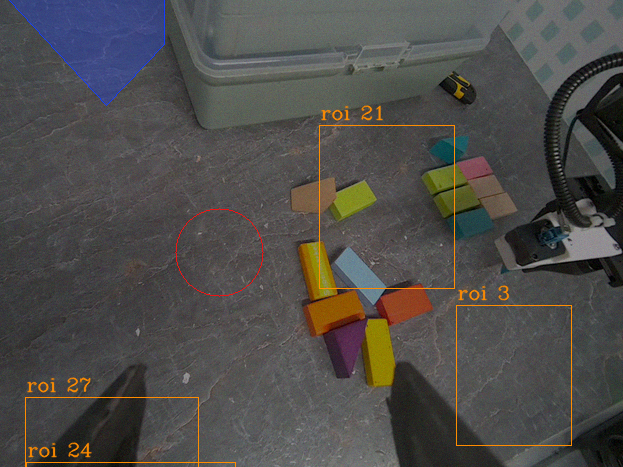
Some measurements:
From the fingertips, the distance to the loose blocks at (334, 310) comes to 27.3cm.
